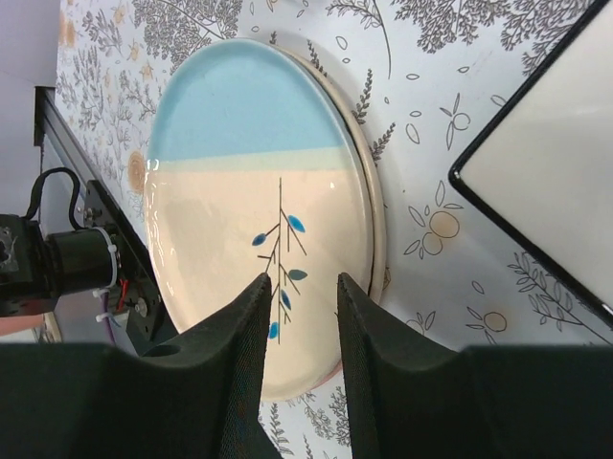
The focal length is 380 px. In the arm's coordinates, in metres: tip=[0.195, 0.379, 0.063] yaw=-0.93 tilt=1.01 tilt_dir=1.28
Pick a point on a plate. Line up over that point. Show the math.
Plate: pixel (256, 188)
Going straight down, the gripper lands at: (349, 270)
Offset right in the picture ~ -0.063 m
Offset up in the picture ~ 0.036 m
Picture right, in the arm's axes = (cos(yaw), sin(yaw)) = (cos(-0.93), sin(-0.93)) = (0.598, -0.802)
Picture up, in the arm's axes = (-sin(yaw), cos(yaw)) = (0.802, 0.598)
Move = offset right * picture right + offset up * picture up = -0.063 * (0.598, -0.802) + 0.036 * (0.802, 0.598) = (-0.009, 0.072) m
Target = tip + move = (0.195, 0.379) + (-0.009, 0.072) = (0.186, 0.451) m
Length of the move = sqrt((-0.009)**2 + 0.072**2) = 0.073 m
Lined up before the move (within 0.02 m)? 0.073 >= 0.02, so no
